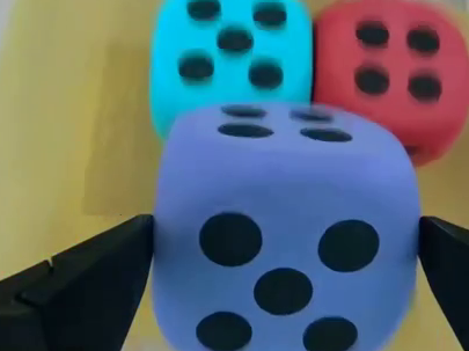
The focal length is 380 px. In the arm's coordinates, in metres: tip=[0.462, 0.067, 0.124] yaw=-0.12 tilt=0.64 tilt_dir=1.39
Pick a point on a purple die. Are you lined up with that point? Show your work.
Purple die: pixel (286, 212)
Going straight down, the gripper lands at: (289, 228)
Error right in the picture ≈ -0.002 m
Error up in the picture ≈ 0.003 m
Picture right, in the arm's axes = (cos(yaw), sin(yaw)) = (cos(-0.12), sin(-0.12)) = (0.993, -0.120)
Picture up, in the arm's axes = (-sin(yaw), cos(yaw)) = (0.120, 0.993)
Move = error right × picture right + error up × picture up = -0.002 × (0.993, -0.120) + 0.003 × (0.120, 0.993) = (-0.002, 0.003) m
Goal = tip + move = (0.462, 0.067) + (-0.002, 0.003) = (0.460, 0.070) m
Distance to move = √((-0.002)² + 0.003²) = 0.004 m
Lined up (within 0.02 m)? 0.004 < 0.02, so yes
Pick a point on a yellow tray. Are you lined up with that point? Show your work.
Yellow tray: pixel (70, 151)
Going straight down, the gripper lands at: (289, 228)
Error right in the picture ≈ -0.125 m
Error up in the picture ≈ 0.063 m
Picture right, in the arm's axes = (cos(yaw), sin(yaw)) = (cos(-0.12), sin(-0.12)) = (0.993, -0.120)
Picture up, in the arm's axes = (-sin(yaw), cos(yaw)) = (0.120, 0.993)
Move = error right × picture right + error up × picture up = -0.125 × (0.993, -0.120) + 0.063 × (0.120, 0.993) = (-0.117, 0.078) m
Goal = tip + move = (0.462, 0.067) + (-0.117, 0.078) = (0.345, 0.145) m
Distance to move = √((-0.117)² + 0.078²) = 0.141 m
Lined up (within 0.02 m)? 0.141 ≥ 0.02, so no
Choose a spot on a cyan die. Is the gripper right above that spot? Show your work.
Cyan die: pixel (232, 44)
Going straight down, the gripper lands at: (289, 228)
Error right in the picture ≈ -0.019 m
Error up in the picture ≈ 0.093 m
Picture right, in the arm's axes = (cos(yaw), sin(yaw)) = (cos(-0.12), sin(-0.12)) = (0.993, -0.120)
Picture up, in the arm's axes = (-sin(yaw), cos(yaw)) = (0.120, 0.993)
Move = error right × picture right + error up × picture up = -0.019 × (0.993, -0.120) + 0.093 × (0.120, 0.993) = (-0.008, 0.095) m
Goal = tip + move = (0.462, 0.067) + (-0.008, 0.095) = (0.454, 0.162) m
Distance to move = √((-0.008)² + 0.095²) = 0.095 m
Lined up (within 0.02 m)? 0.095 ≥ 0.02, so no
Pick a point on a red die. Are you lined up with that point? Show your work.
Red die: pixel (394, 65)
Going straight down, the gripper lands at: (289, 228)
Error right in the picture ≈ 0.059 m
Error up in the picture ≈ 0.085 m
Picture right, in the arm's axes = (cos(yaw), sin(yaw)) = (cos(-0.12), sin(-0.12)) = (0.993, -0.120)
Picture up, in the arm's axes = (-sin(yaw), cos(yaw)) = (0.120, 0.993)
Move = error right × picture right + error up × picture up = 0.059 × (0.993, -0.120) + 0.085 × (0.120, 0.993) = (0.069, 0.077) m
Goal = tip + move = (0.462, 0.067) + (0.069, 0.077) = (0.531, 0.144) m
Distance to move = √(0.069² + 0.077²) = 0.103 m
Lined up (within 0.02 m)? 0.103 ≥ 0.02, so no
